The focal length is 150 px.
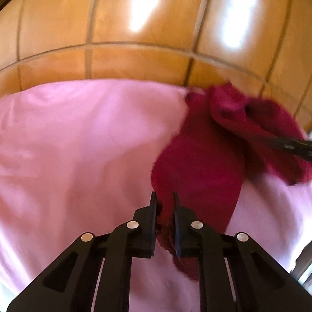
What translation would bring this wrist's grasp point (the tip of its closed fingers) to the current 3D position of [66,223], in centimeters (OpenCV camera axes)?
(-10.8, 3.3, 0.2)

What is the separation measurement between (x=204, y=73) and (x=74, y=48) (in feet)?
1.733

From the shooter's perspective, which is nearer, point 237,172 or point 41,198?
point 41,198

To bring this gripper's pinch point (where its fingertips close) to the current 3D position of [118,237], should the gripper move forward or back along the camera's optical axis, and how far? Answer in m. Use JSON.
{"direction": "back", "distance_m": 0.062}

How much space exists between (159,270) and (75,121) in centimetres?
26.2

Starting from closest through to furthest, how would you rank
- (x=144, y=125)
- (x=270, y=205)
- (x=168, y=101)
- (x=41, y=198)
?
1. (x=41, y=198)
2. (x=270, y=205)
3. (x=144, y=125)
4. (x=168, y=101)

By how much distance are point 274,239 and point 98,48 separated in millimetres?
713

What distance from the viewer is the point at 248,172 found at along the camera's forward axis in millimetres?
226

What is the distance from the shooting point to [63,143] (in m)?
0.207

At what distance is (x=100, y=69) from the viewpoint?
47.9 centimetres

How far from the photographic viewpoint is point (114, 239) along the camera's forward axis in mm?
65

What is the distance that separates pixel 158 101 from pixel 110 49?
331 mm

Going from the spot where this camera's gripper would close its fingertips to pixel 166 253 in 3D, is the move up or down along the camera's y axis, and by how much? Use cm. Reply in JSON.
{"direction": "down", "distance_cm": 6.0}

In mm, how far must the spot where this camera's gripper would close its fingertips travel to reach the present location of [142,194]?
51

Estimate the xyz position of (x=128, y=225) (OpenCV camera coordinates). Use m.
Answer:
(-0.016, 0.039, 0.077)

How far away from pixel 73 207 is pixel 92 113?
189 mm

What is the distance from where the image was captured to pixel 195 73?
0.513 metres

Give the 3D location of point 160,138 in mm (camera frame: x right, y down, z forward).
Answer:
(8, -29, 251)

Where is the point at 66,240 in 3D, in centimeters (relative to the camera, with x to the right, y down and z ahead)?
(-9.7, 8.7, 11.7)

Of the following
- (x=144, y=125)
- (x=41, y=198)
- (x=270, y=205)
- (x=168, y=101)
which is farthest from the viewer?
(x=168, y=101)

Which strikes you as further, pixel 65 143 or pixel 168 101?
pixel 168 101

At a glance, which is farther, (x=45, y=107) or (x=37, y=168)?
(x=45, y=107)

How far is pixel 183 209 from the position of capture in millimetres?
94

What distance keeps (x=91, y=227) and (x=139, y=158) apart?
117 millimetres

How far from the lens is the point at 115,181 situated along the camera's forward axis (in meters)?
0.182

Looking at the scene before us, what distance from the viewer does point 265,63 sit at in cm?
44.4

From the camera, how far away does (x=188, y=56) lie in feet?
1.529
